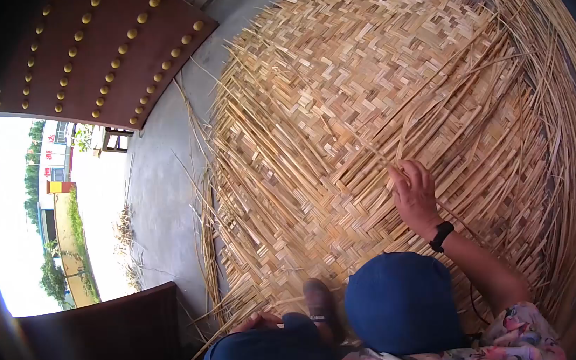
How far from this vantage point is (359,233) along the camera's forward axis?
563mm

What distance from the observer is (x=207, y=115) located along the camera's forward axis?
2.978 ft

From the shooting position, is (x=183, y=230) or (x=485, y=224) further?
(x=183, y=230)

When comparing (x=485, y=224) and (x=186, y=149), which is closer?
(x=485, y=224)

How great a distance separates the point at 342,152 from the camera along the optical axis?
1.976ft

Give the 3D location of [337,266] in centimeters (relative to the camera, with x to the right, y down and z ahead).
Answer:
(14.3, 25.7, 59.2)

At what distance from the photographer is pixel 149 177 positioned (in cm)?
124.7

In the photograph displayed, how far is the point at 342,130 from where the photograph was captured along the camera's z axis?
604 mm

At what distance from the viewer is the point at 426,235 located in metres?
0.358

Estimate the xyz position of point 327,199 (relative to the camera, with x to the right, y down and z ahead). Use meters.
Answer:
(0.113, 0.057, 0.610)

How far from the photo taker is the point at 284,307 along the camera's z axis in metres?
0.674

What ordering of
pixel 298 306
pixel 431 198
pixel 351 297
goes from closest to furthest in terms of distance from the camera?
pixel 351 297
pixel 431 198
pixel 298 306

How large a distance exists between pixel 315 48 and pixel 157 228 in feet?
4.305

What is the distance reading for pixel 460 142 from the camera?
0.423 meters

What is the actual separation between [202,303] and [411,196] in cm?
110.8

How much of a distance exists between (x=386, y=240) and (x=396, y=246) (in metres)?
0.034

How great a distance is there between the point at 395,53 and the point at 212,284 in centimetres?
117.7

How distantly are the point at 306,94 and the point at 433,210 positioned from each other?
1.699ft

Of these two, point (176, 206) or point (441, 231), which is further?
point (176, 206)

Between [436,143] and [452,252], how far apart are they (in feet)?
0.993

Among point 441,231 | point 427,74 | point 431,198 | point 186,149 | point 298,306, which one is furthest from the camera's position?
point 186,149

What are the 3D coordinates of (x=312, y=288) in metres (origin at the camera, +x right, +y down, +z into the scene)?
(0.065, 0.314, 0.564)

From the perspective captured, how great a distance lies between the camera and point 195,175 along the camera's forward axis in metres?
0.926
